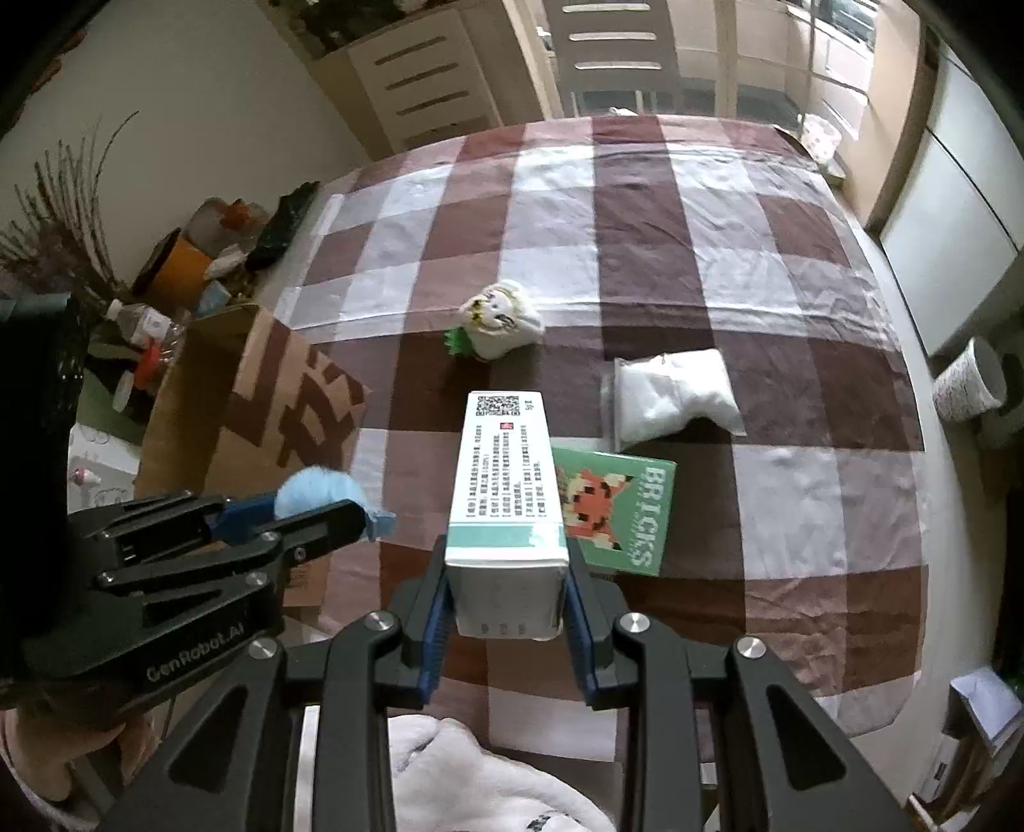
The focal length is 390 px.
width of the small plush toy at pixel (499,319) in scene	6.4 centimetres
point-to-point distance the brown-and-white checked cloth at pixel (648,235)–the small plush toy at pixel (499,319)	18.7 centimetres
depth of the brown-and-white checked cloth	34.2 centimetres
